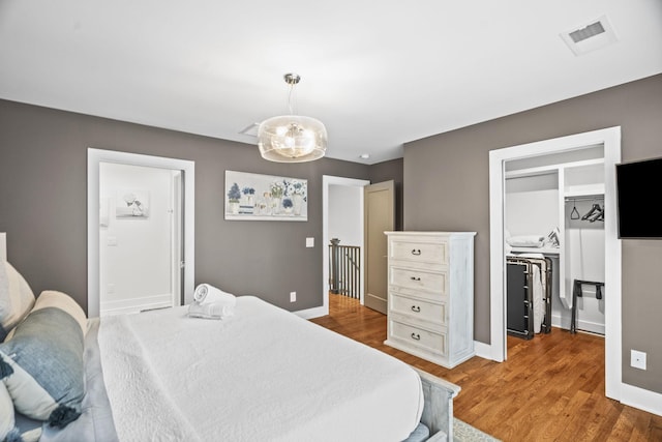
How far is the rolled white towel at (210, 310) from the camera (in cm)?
226.2
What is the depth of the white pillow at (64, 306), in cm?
178.8
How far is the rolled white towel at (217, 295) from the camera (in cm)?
237.9
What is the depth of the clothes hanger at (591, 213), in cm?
386.7
